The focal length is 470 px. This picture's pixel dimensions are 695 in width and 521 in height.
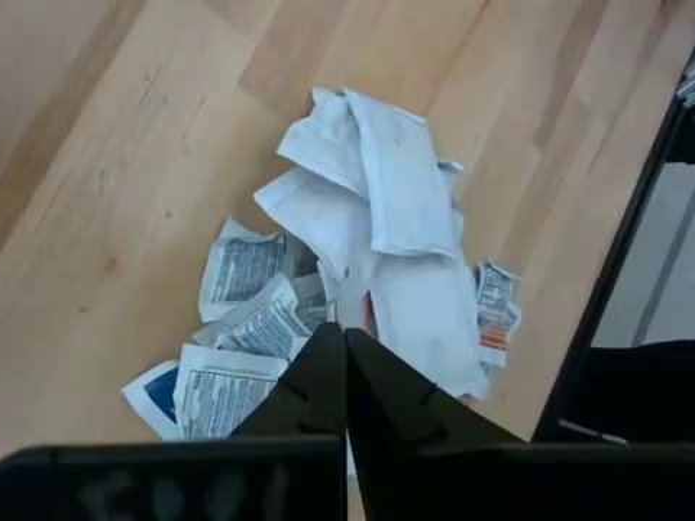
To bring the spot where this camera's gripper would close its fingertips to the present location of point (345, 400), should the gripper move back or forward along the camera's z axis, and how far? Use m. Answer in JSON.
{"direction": "back", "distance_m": 0.038}

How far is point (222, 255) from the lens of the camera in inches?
7.63

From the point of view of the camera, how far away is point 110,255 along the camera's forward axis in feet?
0.57

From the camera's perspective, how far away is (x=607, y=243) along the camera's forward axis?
34.0cm

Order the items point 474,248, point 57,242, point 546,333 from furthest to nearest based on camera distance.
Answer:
1. point 546,333
2. point 474,248
3. point 57,242

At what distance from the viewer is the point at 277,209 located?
0.19 metres

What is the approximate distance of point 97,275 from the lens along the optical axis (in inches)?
6.74

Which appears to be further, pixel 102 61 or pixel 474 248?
pixel 474 248

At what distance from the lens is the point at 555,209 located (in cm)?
30.7

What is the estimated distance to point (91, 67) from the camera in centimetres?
16.3

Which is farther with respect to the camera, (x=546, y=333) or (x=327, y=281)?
(x=546, y=333)

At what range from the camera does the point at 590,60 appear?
31.0 cm

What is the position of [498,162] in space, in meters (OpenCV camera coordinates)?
(0.085, -0.056, 0.277)

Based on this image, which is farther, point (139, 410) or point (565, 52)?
point (565, 52)

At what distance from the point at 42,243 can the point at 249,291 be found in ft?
0.27

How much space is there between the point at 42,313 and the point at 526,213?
26.0 centimetres

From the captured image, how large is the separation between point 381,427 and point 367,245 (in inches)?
4.56

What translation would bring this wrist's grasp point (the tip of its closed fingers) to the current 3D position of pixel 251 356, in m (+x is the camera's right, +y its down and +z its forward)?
(-0.039, 0.019, 0.076)

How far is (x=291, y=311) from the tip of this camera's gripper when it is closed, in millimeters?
79

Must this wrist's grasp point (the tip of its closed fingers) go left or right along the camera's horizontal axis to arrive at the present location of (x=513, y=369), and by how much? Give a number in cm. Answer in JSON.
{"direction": "right", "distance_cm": 10.3}

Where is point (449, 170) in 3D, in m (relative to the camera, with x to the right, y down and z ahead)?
(0.049, -0.044, 0.233)

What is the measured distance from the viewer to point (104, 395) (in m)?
0.18

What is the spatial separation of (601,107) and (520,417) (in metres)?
0.21

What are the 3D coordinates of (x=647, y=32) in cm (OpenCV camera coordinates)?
(20.4, -15.6, 33.9)

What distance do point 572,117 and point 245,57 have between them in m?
0.22

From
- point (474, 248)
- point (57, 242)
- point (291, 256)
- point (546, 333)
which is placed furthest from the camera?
point (546, 333)

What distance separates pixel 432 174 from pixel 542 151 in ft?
0.39
